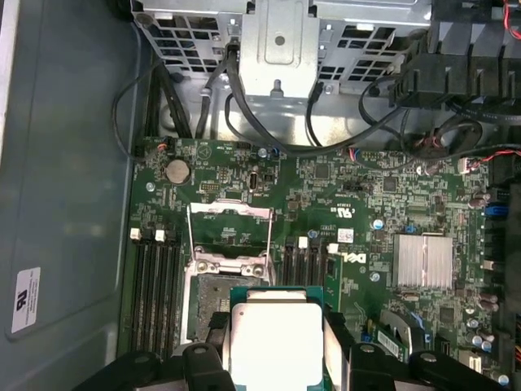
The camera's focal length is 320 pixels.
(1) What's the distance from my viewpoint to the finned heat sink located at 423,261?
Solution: Somewhere near 25.9 cm.
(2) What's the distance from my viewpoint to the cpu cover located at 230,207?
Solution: It's roughly 22.9 cm from the lens.
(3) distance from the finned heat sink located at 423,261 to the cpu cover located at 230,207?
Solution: About 16.2 cm.
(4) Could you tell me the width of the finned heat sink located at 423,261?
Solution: It measures about 4.6 cm.
